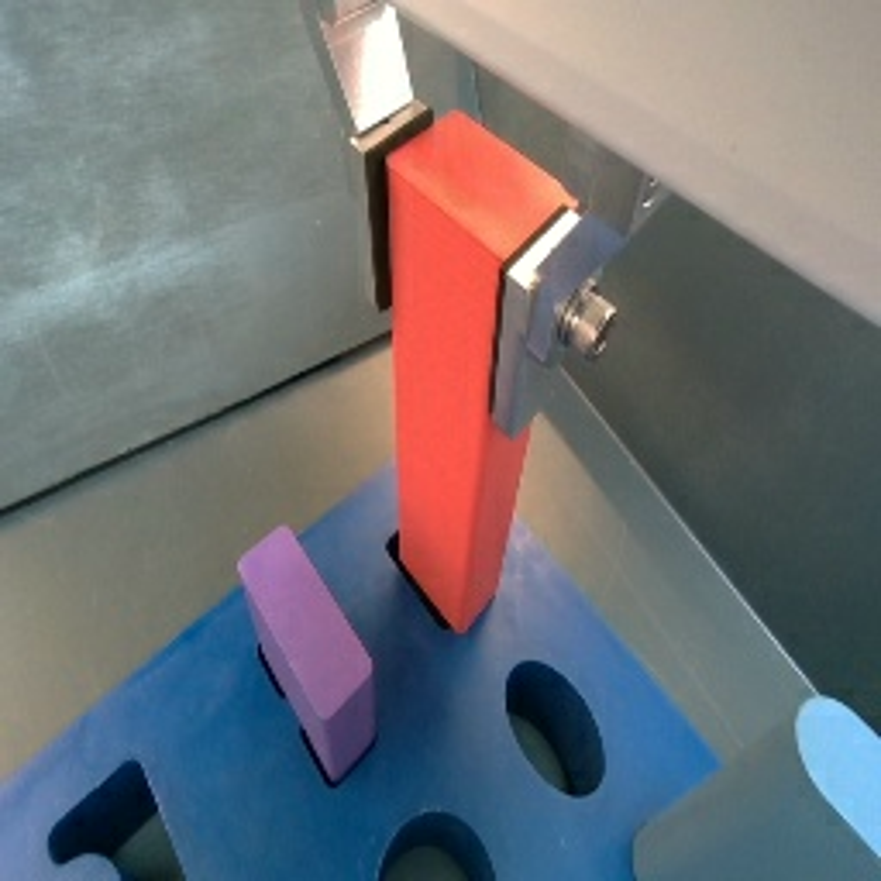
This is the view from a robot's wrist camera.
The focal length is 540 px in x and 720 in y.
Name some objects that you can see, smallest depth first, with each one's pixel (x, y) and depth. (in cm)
1. light blue cylinder: [803, 803], 12.0 cm
2. purple rectangular block: [304, 634], 17.3 cm
3. blue board with holes: [528, 745], 25.8 cm

